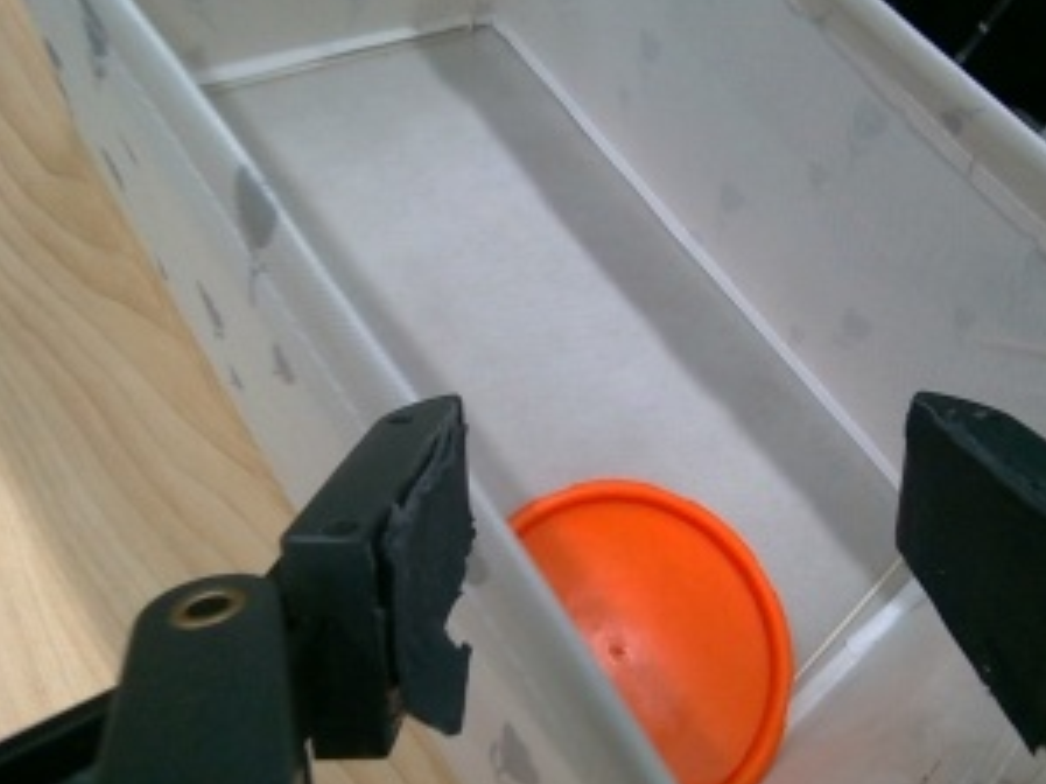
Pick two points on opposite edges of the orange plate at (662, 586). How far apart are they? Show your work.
Actual span ≈ 13.3 cm
Opposite edges: (592, 483), (772, 754)
Span in pixels = √((772 − 592)² + (754 − 483)²) = 325 px
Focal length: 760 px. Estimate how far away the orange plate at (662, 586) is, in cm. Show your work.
Distance = focal length × actual span ÷ span in pixels = 760 × 13.3 ÷ 325 = 31.1 cm
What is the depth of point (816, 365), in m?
0.433
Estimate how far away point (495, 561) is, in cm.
15.2
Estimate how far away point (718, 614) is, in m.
0.333
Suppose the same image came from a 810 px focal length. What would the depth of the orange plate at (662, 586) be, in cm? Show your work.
Distance = focal length × actual span ÷ span in pixels = 810 × 13.3 ÷ 325 = 33.1 cm
